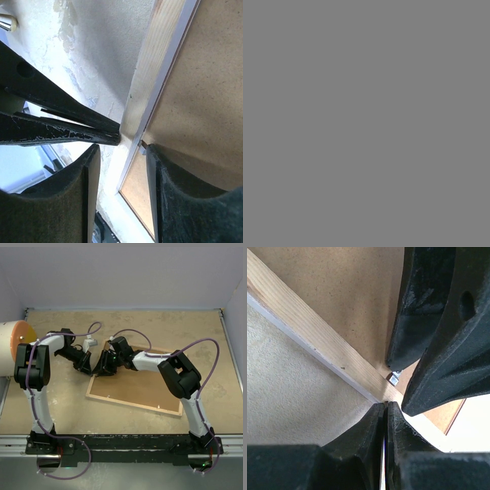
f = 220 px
the small metal clip at (395,379) side-to-side offset relative to the gripper: right 0.6 cm
the wood rail at (305,328) side-to-side offset relative to the gripper: left 3.7 cm
end effector approach offset of the wood rail at (305,328): 0.6 cm
fingertip plane to the small metal clip at (395,379): 2.2 cm
